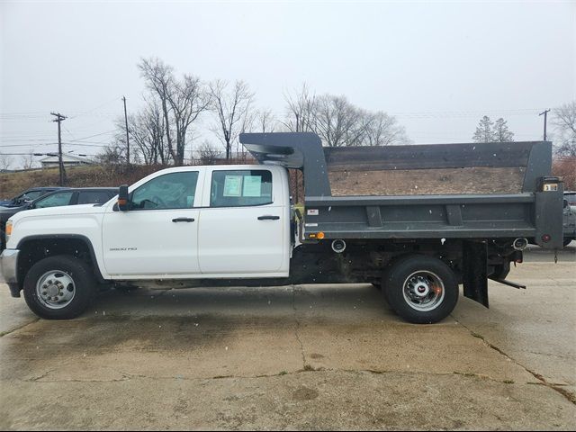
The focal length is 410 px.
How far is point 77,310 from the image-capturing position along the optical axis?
5.25m

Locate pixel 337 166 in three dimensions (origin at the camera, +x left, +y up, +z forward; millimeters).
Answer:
(-606, 595, 4992)

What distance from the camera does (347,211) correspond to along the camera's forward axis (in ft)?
16.1

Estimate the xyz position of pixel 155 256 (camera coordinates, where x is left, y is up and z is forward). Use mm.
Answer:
(1654, -499, 5125)

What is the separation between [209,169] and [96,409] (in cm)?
305

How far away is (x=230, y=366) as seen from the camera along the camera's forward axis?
3.87 meters

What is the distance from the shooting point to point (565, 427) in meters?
2.86

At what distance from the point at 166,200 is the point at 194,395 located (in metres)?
2.65

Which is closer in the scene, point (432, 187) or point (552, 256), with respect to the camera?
point (432, 187)

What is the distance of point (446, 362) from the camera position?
3.95 m

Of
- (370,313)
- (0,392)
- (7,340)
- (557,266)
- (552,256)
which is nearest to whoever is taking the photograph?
(0,392)

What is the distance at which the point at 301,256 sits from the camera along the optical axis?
17.6ft

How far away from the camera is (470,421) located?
2.92m

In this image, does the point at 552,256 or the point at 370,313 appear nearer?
the point at 370,313

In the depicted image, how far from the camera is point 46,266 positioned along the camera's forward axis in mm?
5176

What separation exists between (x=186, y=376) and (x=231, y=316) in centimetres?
179

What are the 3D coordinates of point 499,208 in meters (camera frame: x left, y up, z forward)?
(-2.48, 0.09, 4.84)

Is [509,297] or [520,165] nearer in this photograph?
[520,165]

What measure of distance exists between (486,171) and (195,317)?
4.09m

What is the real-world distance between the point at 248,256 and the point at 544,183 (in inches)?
140

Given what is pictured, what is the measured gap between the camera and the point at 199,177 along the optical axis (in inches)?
208

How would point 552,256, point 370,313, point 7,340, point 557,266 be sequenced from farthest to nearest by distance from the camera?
point 552,256 → point 557,266 → point 370,313 → point 7,340

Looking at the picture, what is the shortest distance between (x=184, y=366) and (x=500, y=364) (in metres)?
3.00
